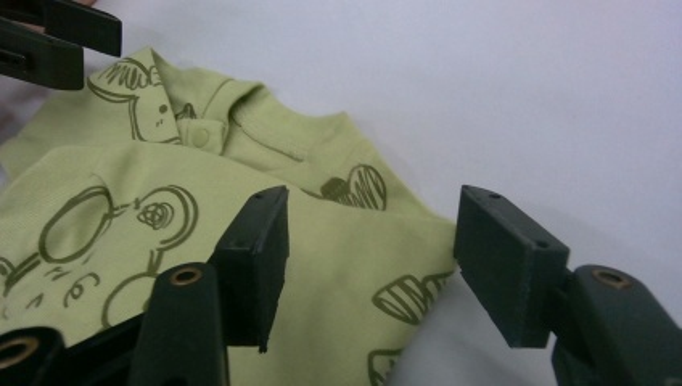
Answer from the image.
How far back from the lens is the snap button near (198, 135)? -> 17.0 centimetres or so.
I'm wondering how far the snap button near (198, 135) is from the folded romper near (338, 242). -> Around 10.4 centimetres, point to point.
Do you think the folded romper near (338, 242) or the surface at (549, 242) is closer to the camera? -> That's the surface at (549, 242).
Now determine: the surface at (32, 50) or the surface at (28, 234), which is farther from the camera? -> The surface at (32, 50) is further away.
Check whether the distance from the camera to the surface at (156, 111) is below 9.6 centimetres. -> No.
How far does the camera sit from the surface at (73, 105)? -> Somewhere near 19.0 centimetres.
